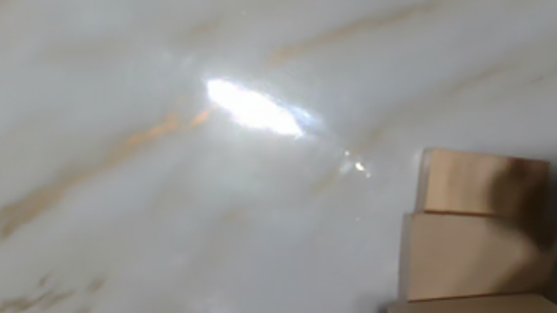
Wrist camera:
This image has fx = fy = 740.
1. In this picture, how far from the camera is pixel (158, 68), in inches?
around 14.0 in
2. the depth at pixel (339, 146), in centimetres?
around 34.6 cm
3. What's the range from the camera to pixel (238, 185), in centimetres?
around 35.1 cm
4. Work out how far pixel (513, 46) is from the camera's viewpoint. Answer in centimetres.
around 33.6 cm
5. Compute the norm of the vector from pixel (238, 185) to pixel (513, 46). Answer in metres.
around 0.143 m
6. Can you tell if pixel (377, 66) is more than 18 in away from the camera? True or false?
false
